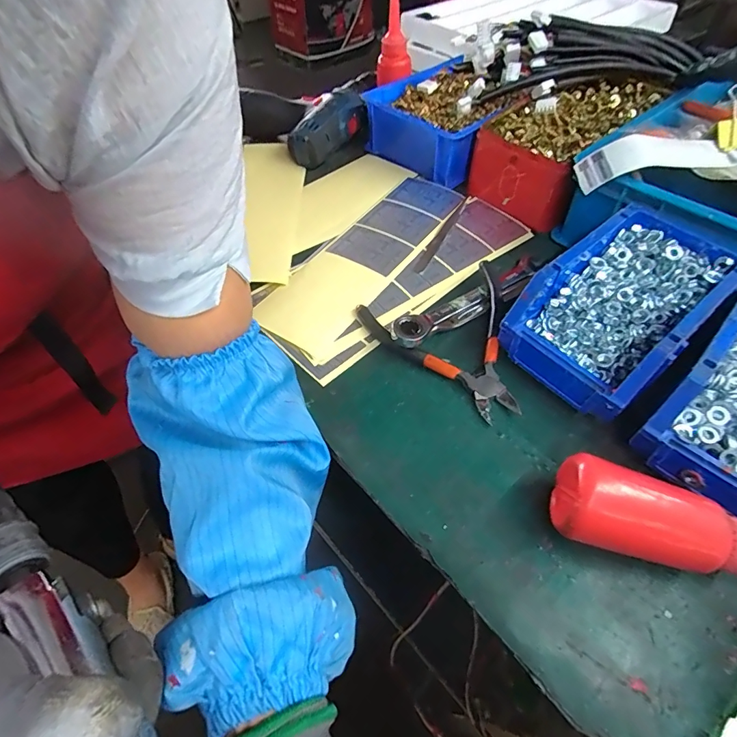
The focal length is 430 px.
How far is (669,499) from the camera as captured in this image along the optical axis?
0.237 m

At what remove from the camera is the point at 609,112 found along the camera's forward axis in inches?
19.93

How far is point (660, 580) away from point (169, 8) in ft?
1.186

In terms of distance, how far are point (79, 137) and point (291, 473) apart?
198mm

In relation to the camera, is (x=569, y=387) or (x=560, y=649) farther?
(x=569, y=387)

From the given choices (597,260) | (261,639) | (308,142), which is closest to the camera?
(261,639)

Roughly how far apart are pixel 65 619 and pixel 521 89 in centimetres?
62.0

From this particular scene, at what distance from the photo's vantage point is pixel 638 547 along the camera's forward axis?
0.244 meters

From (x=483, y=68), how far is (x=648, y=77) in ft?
0.618

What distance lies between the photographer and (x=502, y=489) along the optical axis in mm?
284

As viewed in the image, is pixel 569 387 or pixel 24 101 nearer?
pixel 24 101

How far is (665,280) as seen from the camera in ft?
1.085

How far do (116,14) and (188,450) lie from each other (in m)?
0.192

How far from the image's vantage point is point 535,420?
0.315 metres

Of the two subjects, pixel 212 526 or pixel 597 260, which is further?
pixel 597 260

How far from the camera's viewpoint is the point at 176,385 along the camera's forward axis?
0.246 metres

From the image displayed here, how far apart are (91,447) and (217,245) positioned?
0.608 metres

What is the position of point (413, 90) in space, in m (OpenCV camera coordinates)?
(0.054, -0.337, 0.519)

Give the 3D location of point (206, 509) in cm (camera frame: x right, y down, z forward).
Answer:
(-8.7, 7.6, 23.1)

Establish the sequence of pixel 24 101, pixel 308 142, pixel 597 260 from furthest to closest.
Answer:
pixel 308 142 → pixel 597 260 → pixel 24 101

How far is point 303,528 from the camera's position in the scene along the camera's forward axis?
9.92 inches

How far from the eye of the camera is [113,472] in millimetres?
787

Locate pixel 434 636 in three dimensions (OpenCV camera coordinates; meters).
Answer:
(0.093, 0.377, 0.603)
